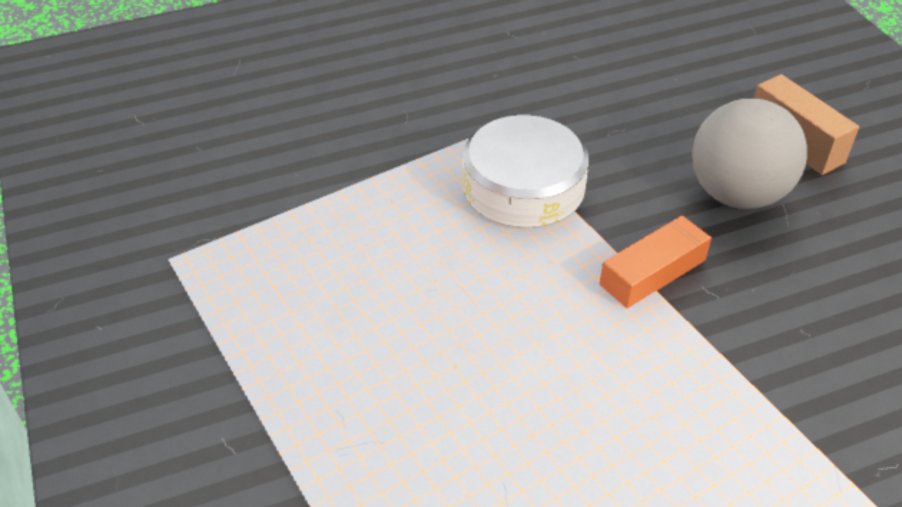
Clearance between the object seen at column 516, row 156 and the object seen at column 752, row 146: 7.0 cm
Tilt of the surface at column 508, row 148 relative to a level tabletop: 0°
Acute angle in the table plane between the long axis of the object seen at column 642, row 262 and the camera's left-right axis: 37°
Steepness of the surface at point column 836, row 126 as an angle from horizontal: 1°
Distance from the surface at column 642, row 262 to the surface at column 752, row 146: 10.5 cm
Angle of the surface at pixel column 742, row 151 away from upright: 39°
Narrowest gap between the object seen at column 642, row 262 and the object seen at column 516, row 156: 5.6 cm
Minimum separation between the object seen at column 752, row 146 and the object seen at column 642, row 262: 3.2 cm
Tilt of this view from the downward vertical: 44°
